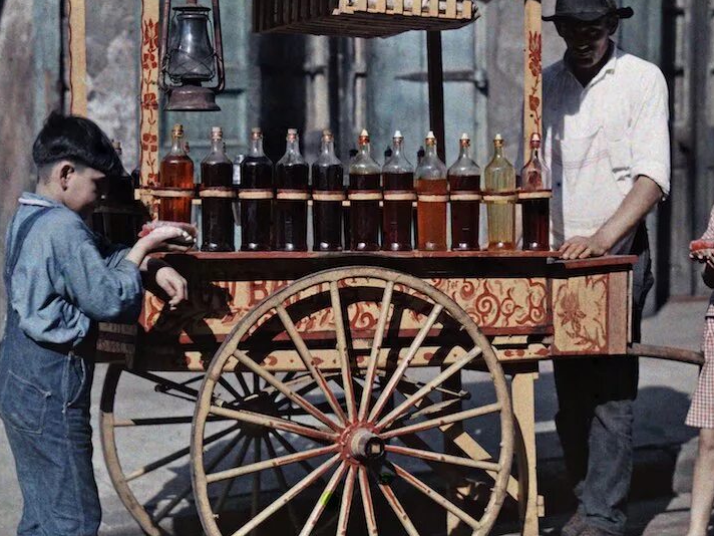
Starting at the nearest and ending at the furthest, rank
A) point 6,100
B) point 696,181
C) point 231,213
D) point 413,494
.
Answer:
point 231,213 < point 413,494 < point 6,100 < point 696,181

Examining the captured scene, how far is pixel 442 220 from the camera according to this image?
185 inches

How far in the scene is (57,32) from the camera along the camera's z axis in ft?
27.4

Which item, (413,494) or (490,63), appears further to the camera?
(490,63)

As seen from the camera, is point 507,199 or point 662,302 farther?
point 662,302

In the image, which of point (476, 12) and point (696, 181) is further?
point (696, 181)

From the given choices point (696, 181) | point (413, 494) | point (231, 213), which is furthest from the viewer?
point (696, 181)

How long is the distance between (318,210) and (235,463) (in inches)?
49.1

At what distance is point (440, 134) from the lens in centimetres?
568

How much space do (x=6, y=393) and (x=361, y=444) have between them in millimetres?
1070

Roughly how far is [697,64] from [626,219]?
6.06 metres

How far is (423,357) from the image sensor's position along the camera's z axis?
15.4 ft

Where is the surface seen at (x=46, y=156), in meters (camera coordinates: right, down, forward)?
(-0.87, -0.31, 4.08)

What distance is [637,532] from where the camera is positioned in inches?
221

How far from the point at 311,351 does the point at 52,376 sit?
0.88 m

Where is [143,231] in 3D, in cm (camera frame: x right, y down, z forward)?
(-62, -11, 424)

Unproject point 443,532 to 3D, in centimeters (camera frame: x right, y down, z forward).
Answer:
(34, 102, 570)

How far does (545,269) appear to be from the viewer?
4.81 metres

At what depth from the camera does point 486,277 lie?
472 cm

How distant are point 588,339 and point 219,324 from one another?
1.25 m

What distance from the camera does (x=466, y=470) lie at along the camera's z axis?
17.9ft

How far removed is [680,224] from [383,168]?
647 centimetres

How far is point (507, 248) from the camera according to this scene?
4764 millimetres
